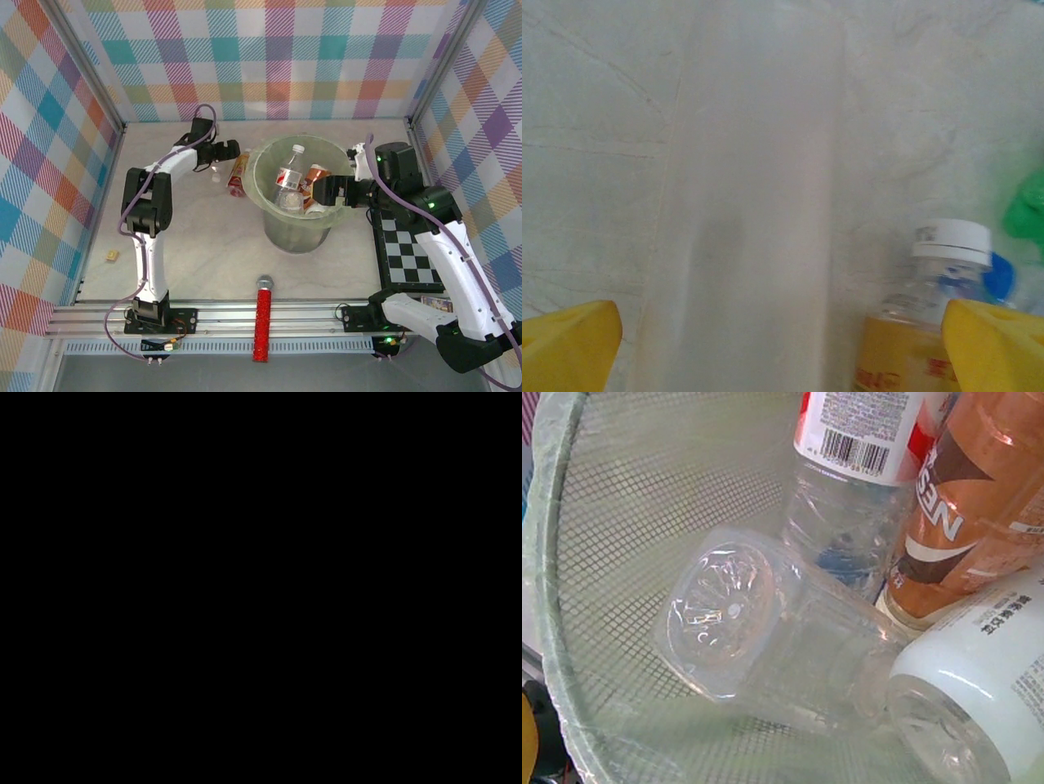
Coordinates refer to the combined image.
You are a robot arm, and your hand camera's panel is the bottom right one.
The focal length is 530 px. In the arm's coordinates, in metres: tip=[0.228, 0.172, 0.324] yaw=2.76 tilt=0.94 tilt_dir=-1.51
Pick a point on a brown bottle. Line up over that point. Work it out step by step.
Brown bottle: at (1028, 450)
Going straight down, the gripper lands at: (955, 716)
Gap right in the picture ≈ 0.039 m
Gap up in the picture ≈ 0.079 m
Picture right, in the arm's axes = (cos(yaw), sin(yaw)) = (cos(2.76), sin(2.76)) = (-0.928, 0.372)
Picture up, in the arm's axes = (-sin(yaw), cos(yaw)) = (-0.372, -0.928)
Move = gap right × picture right + gap up × picture up = 0.039 × (-0.928, 0.372) + 0.079 × (-0.372, -0.928) = (-0.066, -0.059) m
Goal = tip + move = (0.228, 0.172) + (-0.066, -0.059) = (0.162, 0.113) m
Length of the move = √((-0.066)² + (-0.059)²) = 0.089 m
Lined up before the move (within 0.02 m)? 0.089 ≥ 0.02, so no
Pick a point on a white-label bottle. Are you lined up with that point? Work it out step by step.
White-label bottle: at (1035, 665)
Going straight down, the gripper lands at: (955, 716)
Gap right in the picture ≈ 0.026 m
Gap up in the picture ≈ 0.016 m
Picture right, in the arm's axes = (cos(yaw), sin(yaw)) = (cos(2.76), sin(2.76)) = (-0.928, 0.372)
Picture up, in the arm's axes = (-sin(yaw), cos(yaw)) = (-0.372, -0.928)
Move = gap right × picture right + gap up × picture up = 0.026 × (-0.928, 0.372) + 0.016 × (-0.372, -0.928) = (-0.030, -0.005) m
Goal = tip + move = (0.228, 0.172) + (-0.030, -0.005) = (0.198, 0.167) m
Length of the move = √((-0.030)² + (-0.005)²) = 0.030 m
Lined up (within 0.02 m)? 0.030 ≥ 0.02, so no
